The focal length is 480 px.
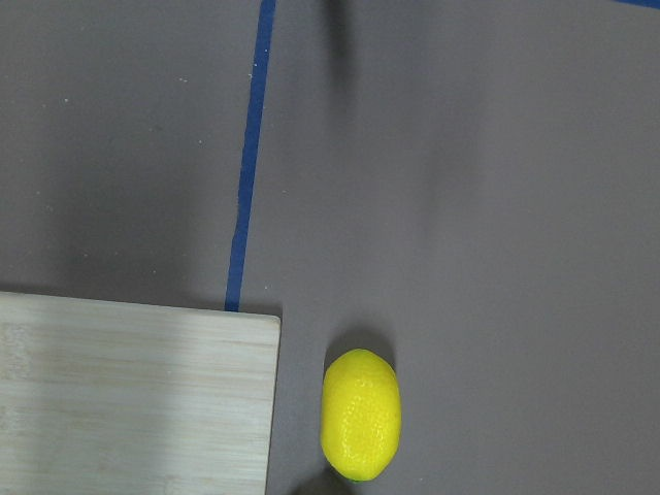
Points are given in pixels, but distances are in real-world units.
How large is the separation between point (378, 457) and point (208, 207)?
20.0 centimetres

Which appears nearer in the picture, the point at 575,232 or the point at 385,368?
the point at 385,368

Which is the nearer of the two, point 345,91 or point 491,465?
point 345,91

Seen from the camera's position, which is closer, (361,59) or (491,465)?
(361,59)

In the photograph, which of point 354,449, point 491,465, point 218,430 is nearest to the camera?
point 354,449

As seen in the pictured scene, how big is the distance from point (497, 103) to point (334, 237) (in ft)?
0.490

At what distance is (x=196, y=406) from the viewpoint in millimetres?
325

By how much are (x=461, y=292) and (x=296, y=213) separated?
132mm

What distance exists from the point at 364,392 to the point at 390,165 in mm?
155

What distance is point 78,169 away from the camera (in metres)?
0.321

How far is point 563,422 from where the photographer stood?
0.359 meters

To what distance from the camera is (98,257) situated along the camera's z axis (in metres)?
0.326

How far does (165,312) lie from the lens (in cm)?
32.0

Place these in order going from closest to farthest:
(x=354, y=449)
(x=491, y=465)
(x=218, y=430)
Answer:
(x=354, y=449) → (x=218, y=430) → (x=491, y=465)

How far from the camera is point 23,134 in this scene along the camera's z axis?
0.317m

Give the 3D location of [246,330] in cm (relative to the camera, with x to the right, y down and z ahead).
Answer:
(-5.7, 5.8, 32.4)

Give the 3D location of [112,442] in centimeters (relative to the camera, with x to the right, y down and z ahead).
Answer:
(-14.8, 13.4, 32.3)

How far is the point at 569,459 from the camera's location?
36.1 centimetres

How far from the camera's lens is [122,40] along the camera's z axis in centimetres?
31.7

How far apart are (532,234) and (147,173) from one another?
275 mm

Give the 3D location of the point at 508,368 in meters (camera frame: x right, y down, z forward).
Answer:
(0.131, 0.091, 0.353)

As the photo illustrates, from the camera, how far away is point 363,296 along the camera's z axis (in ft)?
1.118

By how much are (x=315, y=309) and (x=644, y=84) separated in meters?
0.288
